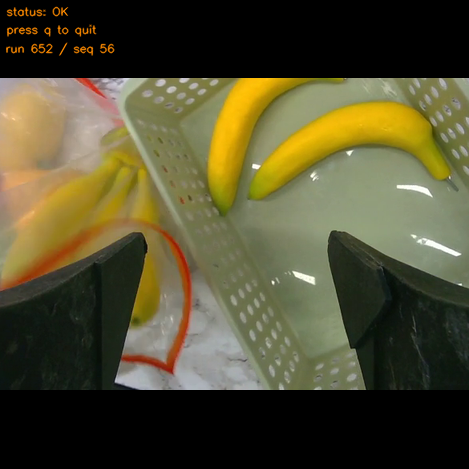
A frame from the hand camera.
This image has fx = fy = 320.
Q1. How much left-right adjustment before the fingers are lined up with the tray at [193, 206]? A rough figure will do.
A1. left 4 centimeters

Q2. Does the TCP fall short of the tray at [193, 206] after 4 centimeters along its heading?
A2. yes

